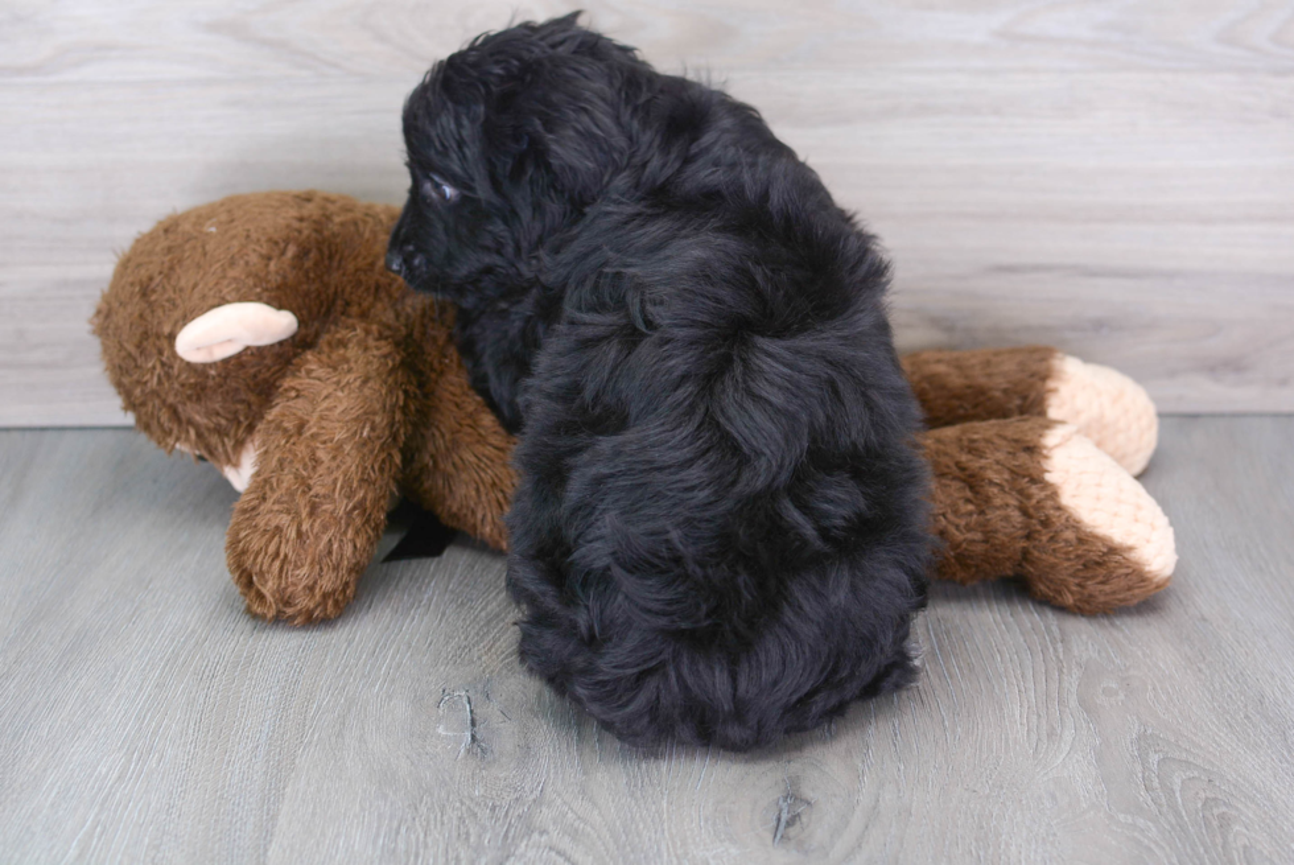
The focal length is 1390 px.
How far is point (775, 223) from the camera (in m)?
0.488
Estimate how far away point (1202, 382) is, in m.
0.714
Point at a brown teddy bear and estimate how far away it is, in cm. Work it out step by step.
Location: (409, 414)
Edges: (108, 358), (1162, 517)
Span in pixels = sqrt((1162 - 108)^2 + (517 - 358)^2) = 1066 px
Physical span: about 43.0 cm
Distance = focal length * physical span / span in pixels = 1390 * 43.0 / 1066 = 56.1 cm
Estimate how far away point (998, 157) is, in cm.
65.6
